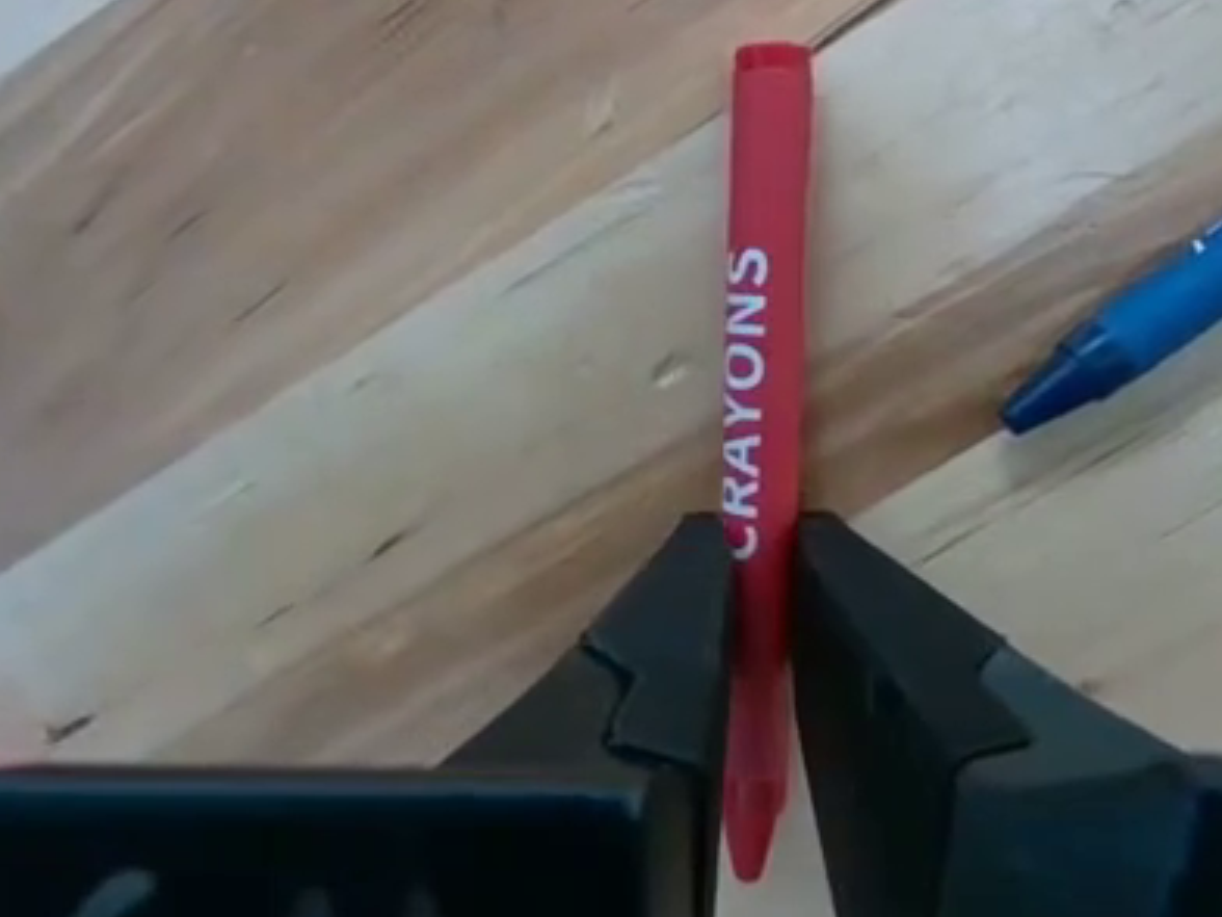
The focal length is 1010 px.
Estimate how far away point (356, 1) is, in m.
0.094
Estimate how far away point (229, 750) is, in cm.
10.6
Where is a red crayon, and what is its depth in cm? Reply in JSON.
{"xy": [774, 67], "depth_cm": 8.9}
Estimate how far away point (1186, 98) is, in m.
0.092
